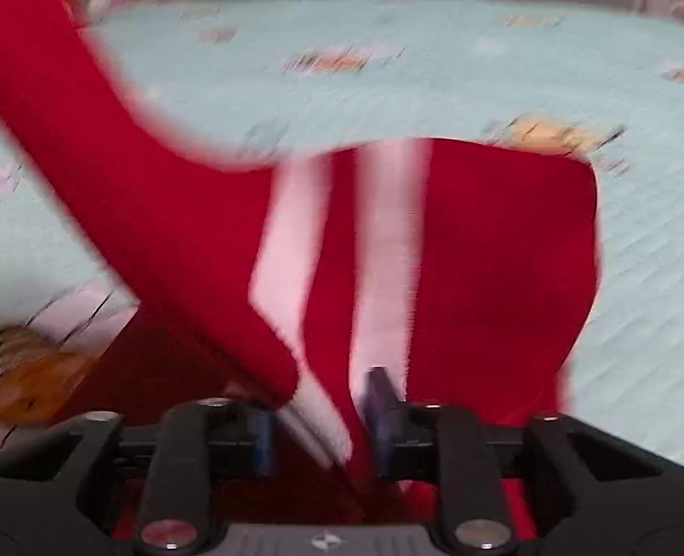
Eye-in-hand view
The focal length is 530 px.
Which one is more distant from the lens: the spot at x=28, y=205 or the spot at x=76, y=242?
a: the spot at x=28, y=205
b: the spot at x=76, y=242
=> a
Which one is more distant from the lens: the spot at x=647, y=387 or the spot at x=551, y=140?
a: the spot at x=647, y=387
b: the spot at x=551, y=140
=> b
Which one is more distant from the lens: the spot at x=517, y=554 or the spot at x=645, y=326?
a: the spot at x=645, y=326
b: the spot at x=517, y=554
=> a
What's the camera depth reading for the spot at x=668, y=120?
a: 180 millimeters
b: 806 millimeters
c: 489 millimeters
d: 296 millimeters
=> c
